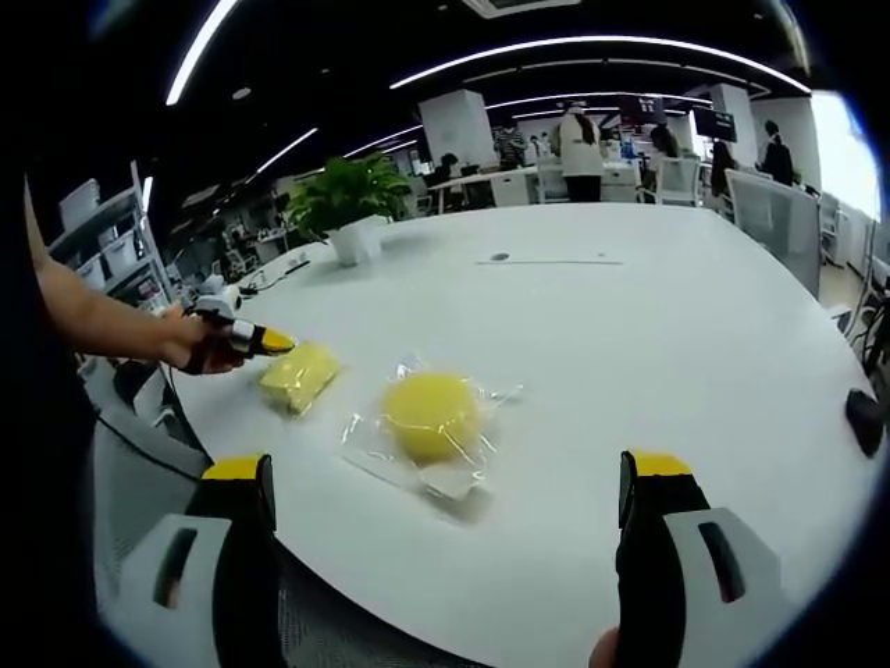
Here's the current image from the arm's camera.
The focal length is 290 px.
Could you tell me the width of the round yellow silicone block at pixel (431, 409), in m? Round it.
0.07 m
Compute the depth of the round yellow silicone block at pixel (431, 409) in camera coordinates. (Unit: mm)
229 mm
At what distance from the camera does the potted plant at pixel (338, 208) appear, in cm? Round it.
70 cm
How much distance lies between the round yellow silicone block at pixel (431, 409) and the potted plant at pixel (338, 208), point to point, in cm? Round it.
67 cm
